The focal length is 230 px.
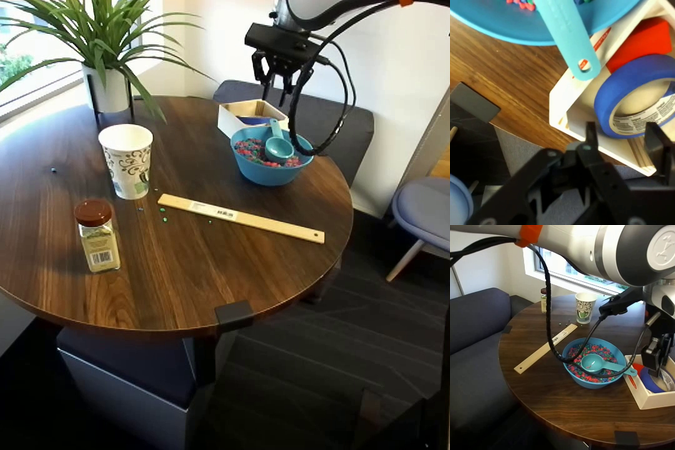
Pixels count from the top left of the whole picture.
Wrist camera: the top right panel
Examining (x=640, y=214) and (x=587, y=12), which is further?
(x=587, y=12)

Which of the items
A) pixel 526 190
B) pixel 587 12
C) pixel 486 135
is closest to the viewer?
pixel 526 190

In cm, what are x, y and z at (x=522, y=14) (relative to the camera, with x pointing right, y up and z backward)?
(-3.1, 7.7, -18.2)

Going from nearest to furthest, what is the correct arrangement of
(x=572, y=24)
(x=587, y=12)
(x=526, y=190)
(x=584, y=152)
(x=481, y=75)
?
(x=526, y=190) < (x=584, y=152) < (x=572, y=24) < (x=587, y=12) < (x=481, y=75)

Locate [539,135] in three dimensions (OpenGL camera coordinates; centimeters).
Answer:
(-2.9, -3.0, -29.4)

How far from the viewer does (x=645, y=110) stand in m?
0.238

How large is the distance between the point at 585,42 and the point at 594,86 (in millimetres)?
98

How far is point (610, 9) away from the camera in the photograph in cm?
16.2

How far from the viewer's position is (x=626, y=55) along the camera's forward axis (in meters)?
0.196

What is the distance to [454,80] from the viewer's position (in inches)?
9.79

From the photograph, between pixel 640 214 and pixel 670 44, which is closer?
pixel 640 214

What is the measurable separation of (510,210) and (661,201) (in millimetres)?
57

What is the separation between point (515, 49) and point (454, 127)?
1.477 m

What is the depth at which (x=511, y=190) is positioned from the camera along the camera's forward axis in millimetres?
93

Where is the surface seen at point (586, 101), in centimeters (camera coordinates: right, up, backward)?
(2.8, 1.3, -26.1)

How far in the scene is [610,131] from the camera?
0.216 m

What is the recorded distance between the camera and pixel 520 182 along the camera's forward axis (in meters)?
0.098

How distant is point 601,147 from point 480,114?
14.4 cm

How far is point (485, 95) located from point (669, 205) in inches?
8.75

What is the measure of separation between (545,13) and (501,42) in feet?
0.320

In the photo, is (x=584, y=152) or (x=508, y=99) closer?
(x=584, y=152)

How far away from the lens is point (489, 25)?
16.0 centimetres

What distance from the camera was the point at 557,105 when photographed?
0.717 ft
